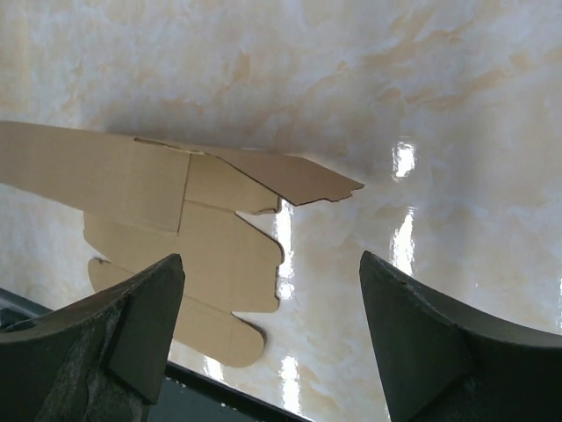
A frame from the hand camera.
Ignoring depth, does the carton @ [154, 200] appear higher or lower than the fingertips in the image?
higher
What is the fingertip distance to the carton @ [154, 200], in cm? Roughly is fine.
~8 cm
